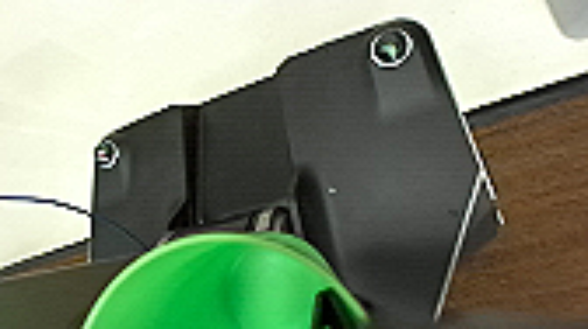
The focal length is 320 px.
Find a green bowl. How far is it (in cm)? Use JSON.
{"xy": [222, 285], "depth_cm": 16.9}
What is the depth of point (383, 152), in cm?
41.2
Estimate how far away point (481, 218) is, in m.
0.364
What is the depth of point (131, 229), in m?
0.541
